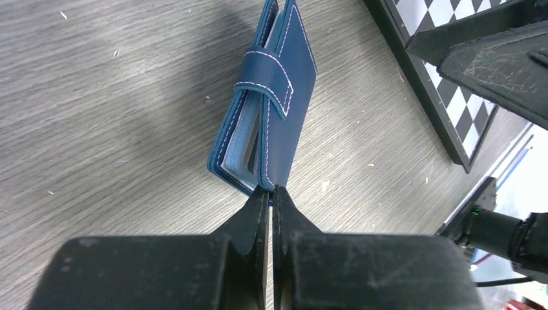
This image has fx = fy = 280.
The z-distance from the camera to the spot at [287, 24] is 140 mm.
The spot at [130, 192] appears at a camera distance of 159 mm.
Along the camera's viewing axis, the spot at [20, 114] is 127 mm out.
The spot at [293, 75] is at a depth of 149 mm.
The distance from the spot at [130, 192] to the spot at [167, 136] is 38 mm.
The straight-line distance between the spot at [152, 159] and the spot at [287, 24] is 106 mm.
